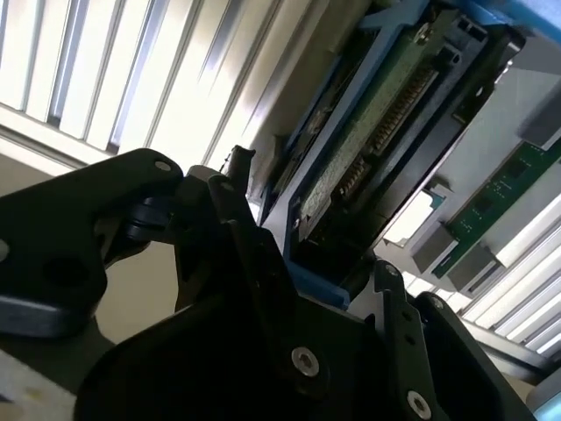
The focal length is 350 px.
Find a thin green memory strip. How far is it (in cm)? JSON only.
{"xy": [529, 161], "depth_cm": 21.7}
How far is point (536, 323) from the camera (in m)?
0.310
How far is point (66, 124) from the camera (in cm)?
23.7
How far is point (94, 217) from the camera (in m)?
0.077
